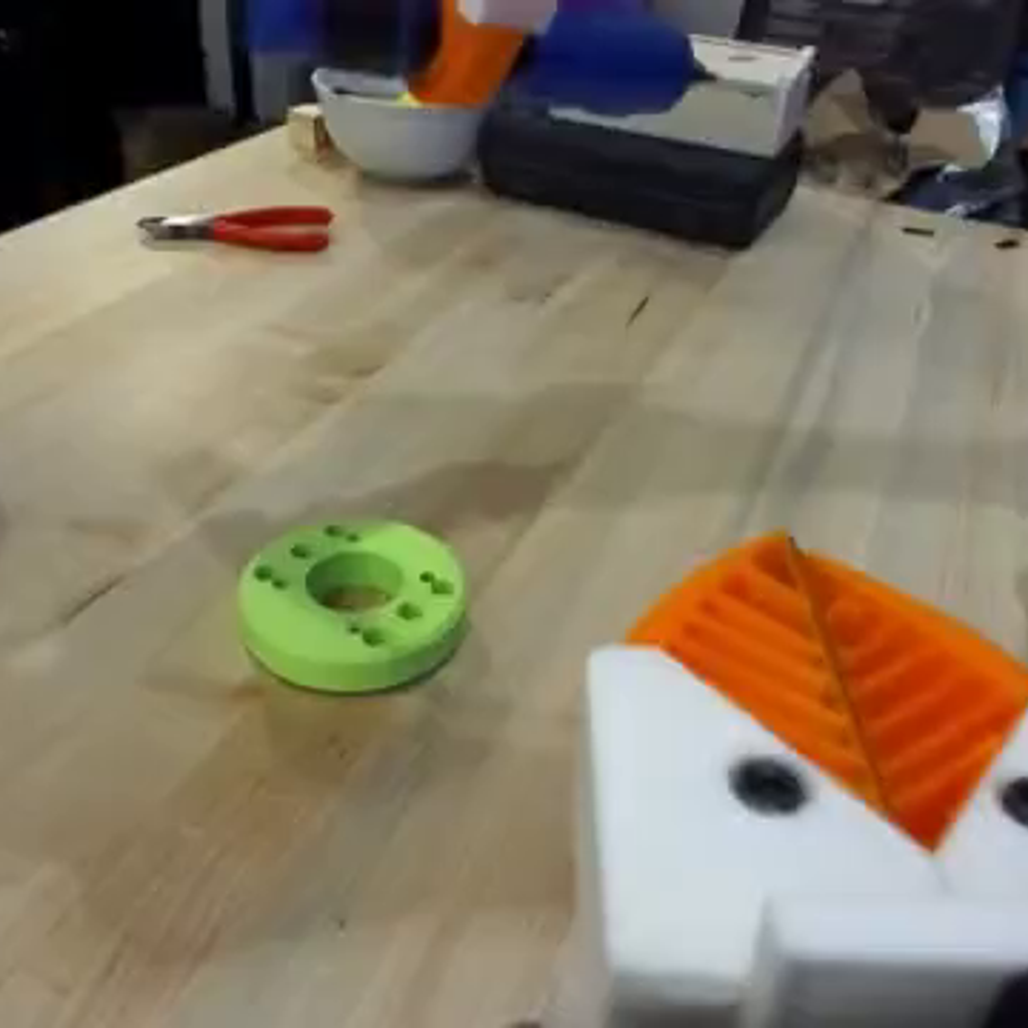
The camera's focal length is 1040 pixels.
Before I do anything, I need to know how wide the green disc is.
8.5 cm.

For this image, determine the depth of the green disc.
42.8 cm.

